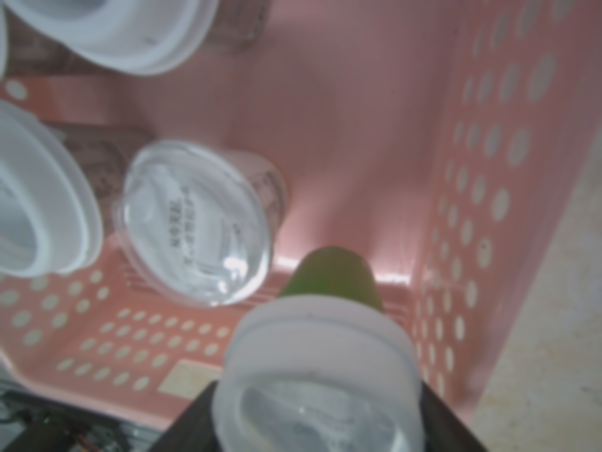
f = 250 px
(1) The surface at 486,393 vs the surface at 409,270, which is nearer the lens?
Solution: The surface at 409,270
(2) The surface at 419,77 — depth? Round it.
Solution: 12 cm
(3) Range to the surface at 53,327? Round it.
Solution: 17 cm
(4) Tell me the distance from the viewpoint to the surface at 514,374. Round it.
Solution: 17 cm
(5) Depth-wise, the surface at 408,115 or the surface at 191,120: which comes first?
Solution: The surface at 408,115
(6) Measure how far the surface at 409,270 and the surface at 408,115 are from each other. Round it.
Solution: 9 cm
